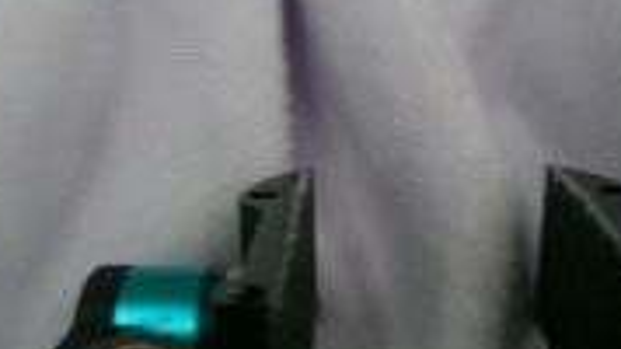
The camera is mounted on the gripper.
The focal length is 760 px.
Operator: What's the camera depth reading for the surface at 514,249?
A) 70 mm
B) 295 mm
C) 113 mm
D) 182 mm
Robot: C) 113 mm
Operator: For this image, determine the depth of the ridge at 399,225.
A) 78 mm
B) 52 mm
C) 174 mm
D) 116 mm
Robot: D) 116 mm
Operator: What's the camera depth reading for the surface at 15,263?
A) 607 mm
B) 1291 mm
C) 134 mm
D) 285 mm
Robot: C) 134 mm
